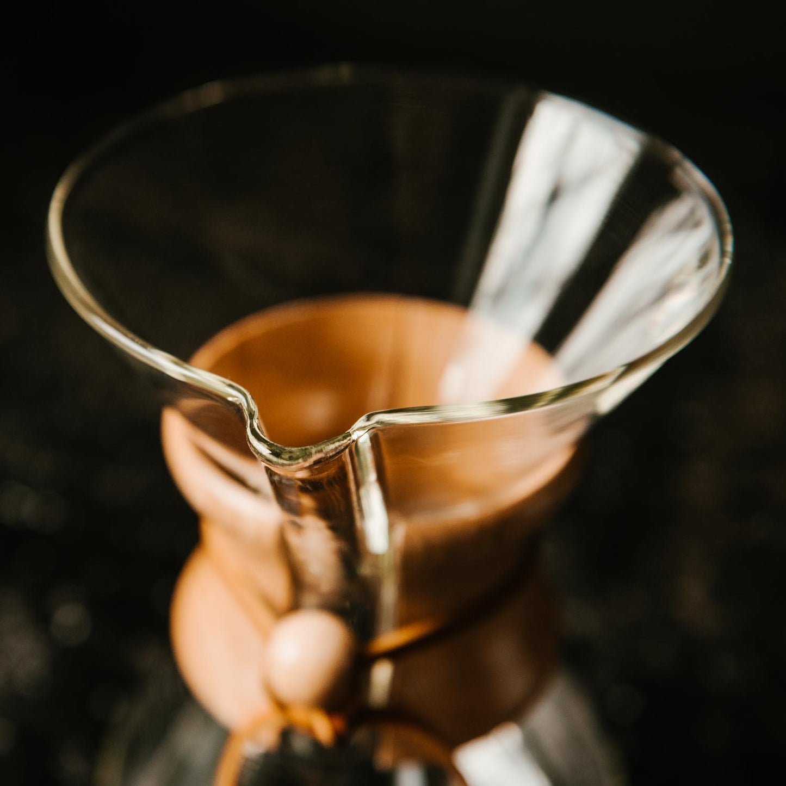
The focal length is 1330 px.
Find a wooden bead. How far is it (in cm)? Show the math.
Location: (310, 660)
Edge pixels: (310, 608), (310, 706)
Apparent size = 706 - 608 = 98 px
Physical size ≈ 1.8 cm
Distance = focal length * physical size / apparent size = 1330 * 1.8 / 98 = 24.4 cm
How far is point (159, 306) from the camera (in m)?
0.280
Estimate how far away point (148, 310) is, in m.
0.276
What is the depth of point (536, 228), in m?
0.292
